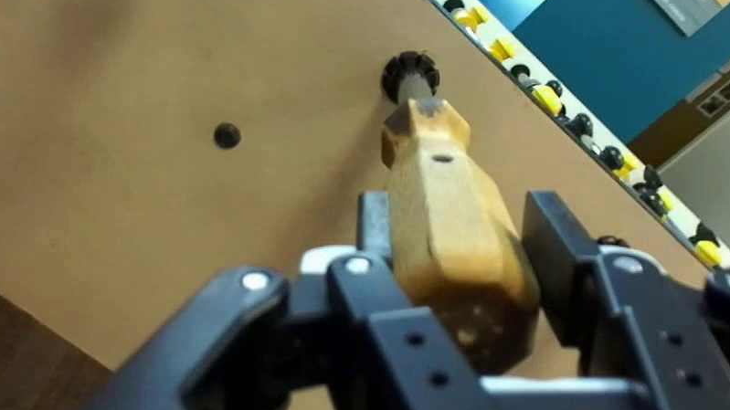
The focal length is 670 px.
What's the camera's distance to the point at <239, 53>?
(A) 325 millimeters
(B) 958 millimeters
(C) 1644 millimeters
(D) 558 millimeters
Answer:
A
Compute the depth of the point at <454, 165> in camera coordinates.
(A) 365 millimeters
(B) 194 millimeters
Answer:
B
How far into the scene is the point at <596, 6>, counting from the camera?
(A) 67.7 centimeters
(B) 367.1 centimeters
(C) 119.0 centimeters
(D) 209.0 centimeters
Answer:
D
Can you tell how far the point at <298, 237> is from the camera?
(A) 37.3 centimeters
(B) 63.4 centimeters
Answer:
A
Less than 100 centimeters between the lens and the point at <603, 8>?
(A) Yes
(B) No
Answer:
B
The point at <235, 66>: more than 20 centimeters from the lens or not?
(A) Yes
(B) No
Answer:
A
